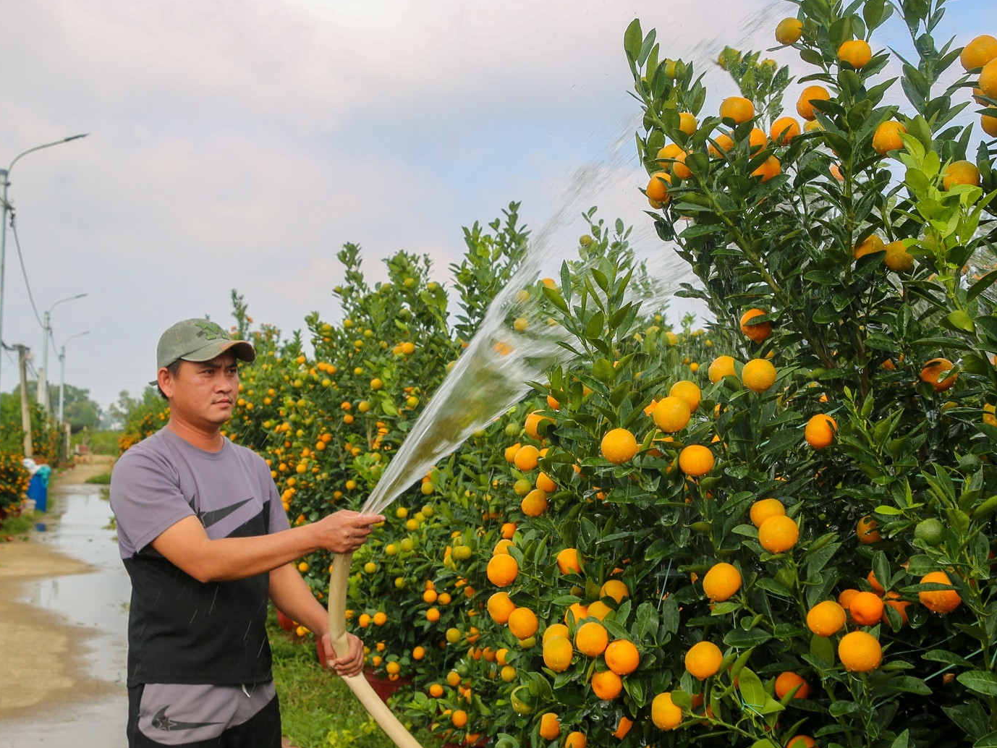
How far apart are the gray t-shirt at (168, 592) and the camouflage cap at (199, 343) in real space, point to point?
60 cm.

